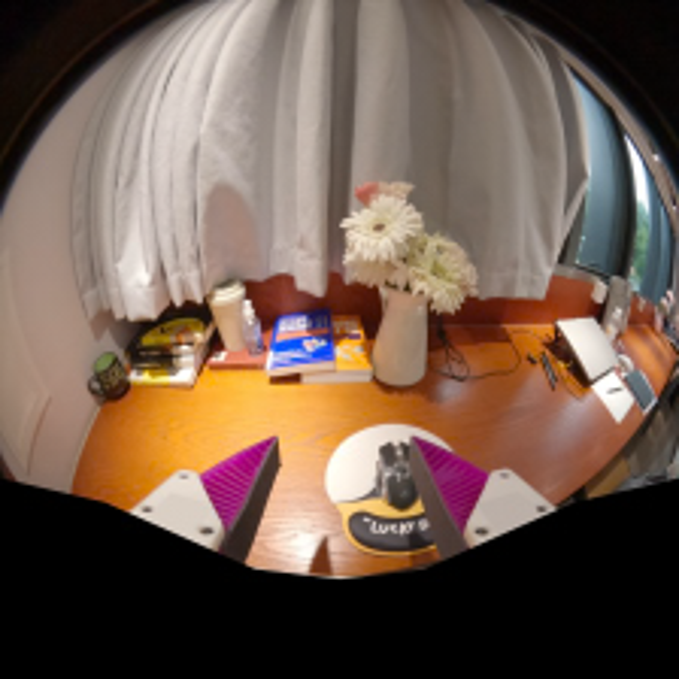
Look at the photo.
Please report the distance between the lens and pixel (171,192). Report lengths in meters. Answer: Around 0.430m
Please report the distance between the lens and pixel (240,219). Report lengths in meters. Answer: Around 0.570m
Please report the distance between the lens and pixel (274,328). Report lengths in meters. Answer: Around 0.814m
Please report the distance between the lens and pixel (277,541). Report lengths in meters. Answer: Around 0.365m
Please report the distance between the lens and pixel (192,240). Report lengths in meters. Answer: Around 0.516m
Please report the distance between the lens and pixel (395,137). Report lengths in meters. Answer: Around 0.477m
